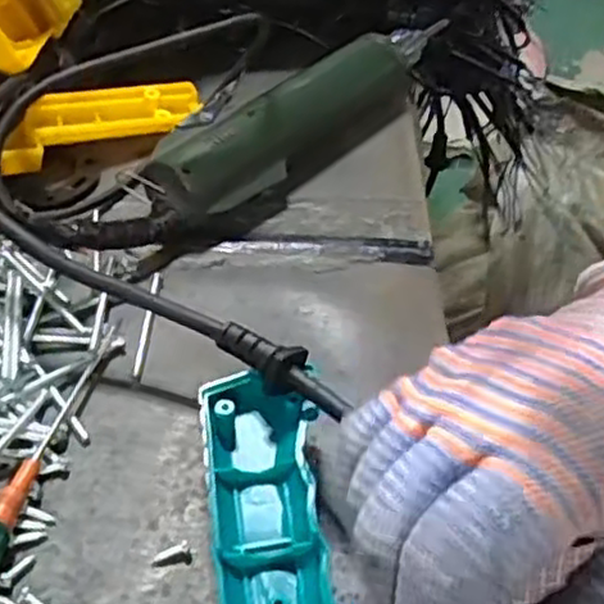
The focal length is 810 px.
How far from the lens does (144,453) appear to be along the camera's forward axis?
1.052 feet

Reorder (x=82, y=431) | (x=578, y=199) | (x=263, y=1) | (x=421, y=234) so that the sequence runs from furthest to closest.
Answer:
(x=578, y=199), (x=263, y=1), (x=421, y=234), (x=82, y=431)

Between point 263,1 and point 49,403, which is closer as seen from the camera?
point 49,403

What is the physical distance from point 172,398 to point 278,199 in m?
0.135

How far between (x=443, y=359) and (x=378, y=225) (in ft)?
0.628

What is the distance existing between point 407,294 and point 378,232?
0.049 meters

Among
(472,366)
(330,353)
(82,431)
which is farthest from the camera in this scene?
(330,353)

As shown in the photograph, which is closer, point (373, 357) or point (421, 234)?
point (373, 357)

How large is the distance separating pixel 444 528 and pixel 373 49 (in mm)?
353

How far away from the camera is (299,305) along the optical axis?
1.236 feet

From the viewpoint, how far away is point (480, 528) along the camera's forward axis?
0.591 ft

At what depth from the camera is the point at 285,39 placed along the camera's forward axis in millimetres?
517

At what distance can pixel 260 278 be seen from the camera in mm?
388

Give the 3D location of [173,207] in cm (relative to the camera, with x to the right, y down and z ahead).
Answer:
(-6.2, -4.6, 38.7)

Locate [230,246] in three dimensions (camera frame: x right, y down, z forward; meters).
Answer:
(-0.036, -0.028, 0.398)

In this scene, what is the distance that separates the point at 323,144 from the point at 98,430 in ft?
0.669

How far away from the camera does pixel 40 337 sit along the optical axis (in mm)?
349

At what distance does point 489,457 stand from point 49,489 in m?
0.181

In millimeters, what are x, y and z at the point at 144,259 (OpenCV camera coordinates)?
(-77, -21, 392)

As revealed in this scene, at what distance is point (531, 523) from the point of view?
180mm

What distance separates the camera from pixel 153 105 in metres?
0.459

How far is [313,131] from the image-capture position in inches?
17.23
